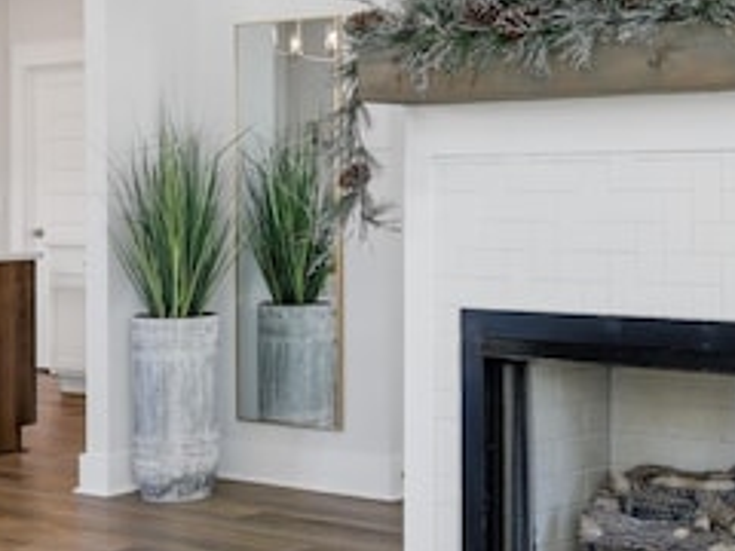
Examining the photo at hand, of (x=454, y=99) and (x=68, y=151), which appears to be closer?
(x=454, y=99)

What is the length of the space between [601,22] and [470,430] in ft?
3.86

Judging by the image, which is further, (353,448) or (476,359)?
(353,448)

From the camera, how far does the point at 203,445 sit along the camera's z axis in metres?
5.63

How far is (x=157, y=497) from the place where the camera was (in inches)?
220

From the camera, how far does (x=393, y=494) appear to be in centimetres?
547

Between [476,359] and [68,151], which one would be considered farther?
[68,151]

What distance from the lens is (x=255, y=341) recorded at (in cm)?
587

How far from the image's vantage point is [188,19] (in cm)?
595

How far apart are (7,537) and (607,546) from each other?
2262 millimetres

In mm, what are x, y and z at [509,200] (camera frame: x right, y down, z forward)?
(385, -202, 3768)

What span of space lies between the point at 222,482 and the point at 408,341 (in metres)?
2.18

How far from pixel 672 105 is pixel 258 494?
283 cm

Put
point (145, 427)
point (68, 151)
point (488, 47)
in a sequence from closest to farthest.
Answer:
point (488, 47) < point (145, 427) < point (68, 151)

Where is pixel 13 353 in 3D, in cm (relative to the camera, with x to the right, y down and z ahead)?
(-164, 36, 682)

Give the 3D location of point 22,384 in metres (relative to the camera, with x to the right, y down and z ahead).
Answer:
(-1.61, 0.50, 6.86)

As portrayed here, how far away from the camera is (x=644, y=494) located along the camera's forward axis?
381cm

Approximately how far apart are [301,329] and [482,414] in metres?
2.00

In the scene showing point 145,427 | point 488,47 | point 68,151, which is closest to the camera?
point 488,47

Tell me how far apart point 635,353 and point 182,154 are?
2651 mm

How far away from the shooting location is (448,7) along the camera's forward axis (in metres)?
3.64

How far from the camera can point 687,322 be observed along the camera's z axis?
3.45 metres

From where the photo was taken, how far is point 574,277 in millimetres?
3648
